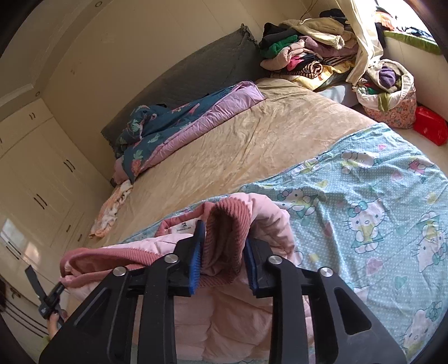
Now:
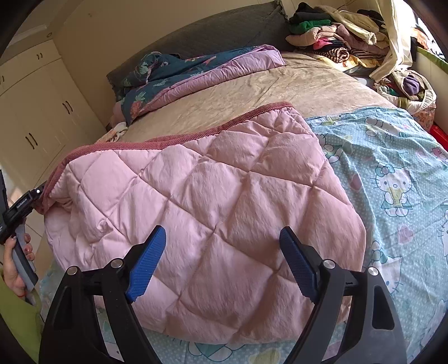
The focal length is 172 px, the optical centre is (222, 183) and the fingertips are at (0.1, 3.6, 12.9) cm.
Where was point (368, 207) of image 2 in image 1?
[337, 252]
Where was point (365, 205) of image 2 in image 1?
[335, 250]
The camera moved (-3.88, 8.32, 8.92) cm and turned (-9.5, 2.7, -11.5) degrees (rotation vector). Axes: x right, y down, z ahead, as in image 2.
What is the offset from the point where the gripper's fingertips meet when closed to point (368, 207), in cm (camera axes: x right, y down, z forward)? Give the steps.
In image 1: (337, 252)
Lens distortion: too large to triangulate
Depth ≈ 17.7 cm
Right of the camera ≈ 20.6 cm
Down from the camera ≈ 3.4 cm
From the fingertips = (right, down, depth) - fingertips = (20.6, 3.4, 17.7) - (0.1, 3.6, 12.9) = (20.5, -0.2, 4.8) cm
If I closed now, would that point be between the fingertips? no
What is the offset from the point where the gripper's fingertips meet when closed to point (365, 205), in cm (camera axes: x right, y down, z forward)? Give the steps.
In image 1: (335, 250)
Lens distortion: too large to triangulate
Depth ≈ 18.4 cm
Right of the camera ≈ 20.8 cm
Down from the camera ≈ 3.2 cm
From the fingertips = (right, down, depth) - fingertips = (20.8, 3.2, 18.4) - (0.1, 3.6, 12.9) = (20.7, -0.4, 5.5) cm
If I closed now, would that point be between the fingertips? no
